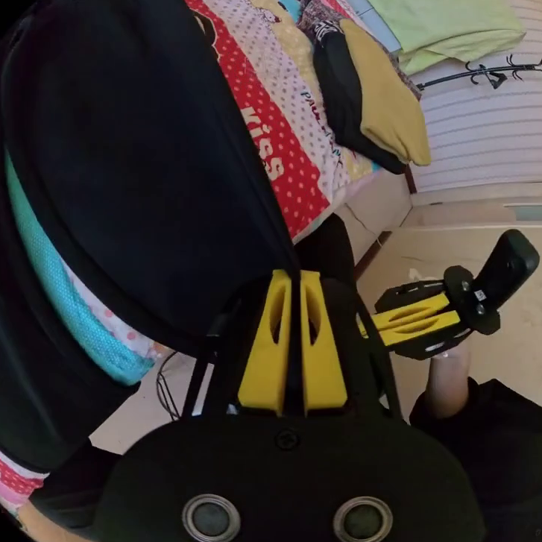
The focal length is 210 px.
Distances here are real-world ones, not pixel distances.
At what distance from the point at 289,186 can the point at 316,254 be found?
112 millimetres

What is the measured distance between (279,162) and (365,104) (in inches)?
8.37

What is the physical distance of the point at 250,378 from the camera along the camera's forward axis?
0.07 meters

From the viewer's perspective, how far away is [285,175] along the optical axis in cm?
26.3

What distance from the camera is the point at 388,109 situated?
285mm

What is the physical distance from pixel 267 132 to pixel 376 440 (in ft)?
0.98

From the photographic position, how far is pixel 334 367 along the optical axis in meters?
0.07

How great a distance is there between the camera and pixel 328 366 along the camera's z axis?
0.07m

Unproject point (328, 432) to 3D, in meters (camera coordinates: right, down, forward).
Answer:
(0.014, 0.043, 0.045)

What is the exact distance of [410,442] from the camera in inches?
1.48

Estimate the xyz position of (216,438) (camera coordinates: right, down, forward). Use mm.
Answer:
(-16, 45, 46)

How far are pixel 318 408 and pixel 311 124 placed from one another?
353 millimetres

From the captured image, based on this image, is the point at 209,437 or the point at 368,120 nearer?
the point at 209,437

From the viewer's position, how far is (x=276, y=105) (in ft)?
0.80

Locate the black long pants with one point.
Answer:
[129, 156]

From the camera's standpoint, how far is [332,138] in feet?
1.00

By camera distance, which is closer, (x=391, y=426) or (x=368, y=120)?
(x=391, y=426)
